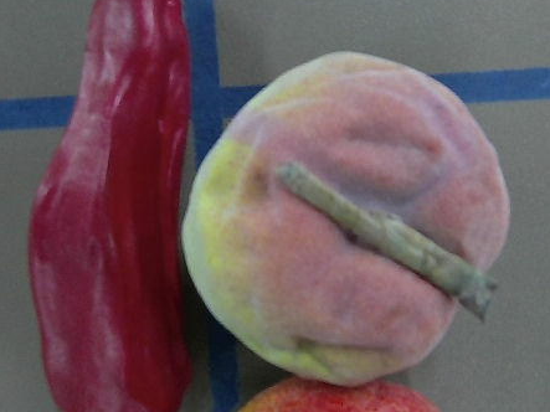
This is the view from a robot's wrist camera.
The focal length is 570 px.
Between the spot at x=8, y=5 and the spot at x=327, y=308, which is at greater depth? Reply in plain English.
In this photo, of the spot at x=8, y=5 and the spot at x=327, y=308, the more distant one is the spot at x=8, y=5.
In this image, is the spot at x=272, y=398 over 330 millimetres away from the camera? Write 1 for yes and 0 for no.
0
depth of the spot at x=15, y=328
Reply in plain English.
The spot at x=15, y=328 has a depth from the camera of 198 millimetres.
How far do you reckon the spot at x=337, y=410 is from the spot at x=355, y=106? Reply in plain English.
The spot at x=337, y=410 and the spot at x=355, y=106 sit about 74 millimetres from each other.
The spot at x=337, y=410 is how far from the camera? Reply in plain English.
The spot at x=337, y=410 appears at a camera distance of 141 millimetres.
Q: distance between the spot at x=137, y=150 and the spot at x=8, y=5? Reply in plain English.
The vector from the spot at x=137, y=150 to the spot at x=8, y=5 has a length of 76 millimetres.
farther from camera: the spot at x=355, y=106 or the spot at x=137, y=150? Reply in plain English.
In this photo, of the spot at x=355, y=106 and the spot at x=137, y=150, the more distant one is the spot at x=137, y=150.
